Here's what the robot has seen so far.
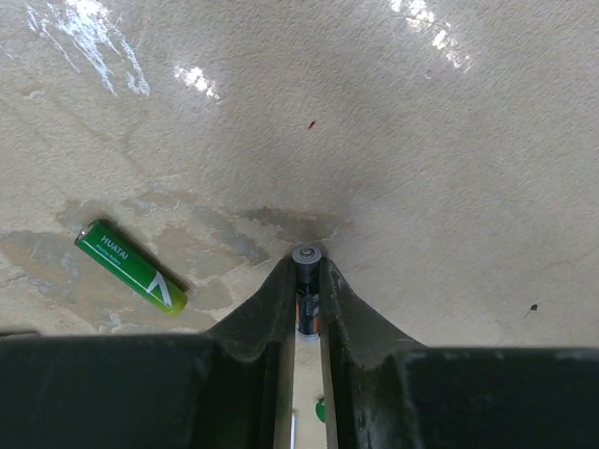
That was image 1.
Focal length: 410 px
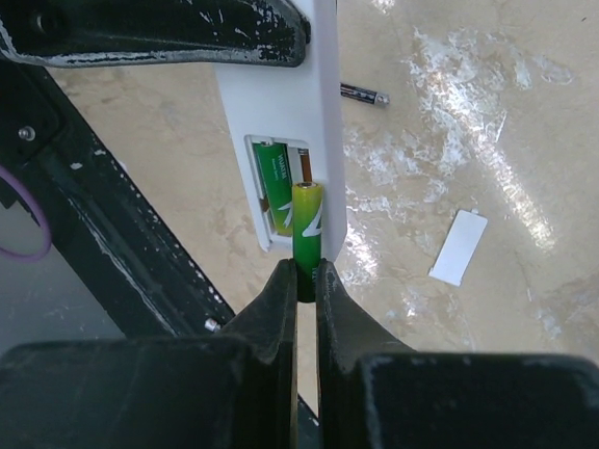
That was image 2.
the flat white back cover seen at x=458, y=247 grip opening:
24 millimetres.
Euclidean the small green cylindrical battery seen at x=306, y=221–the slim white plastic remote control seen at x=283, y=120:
33 millimetres.
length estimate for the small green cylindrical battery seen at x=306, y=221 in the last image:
41 millimetres.
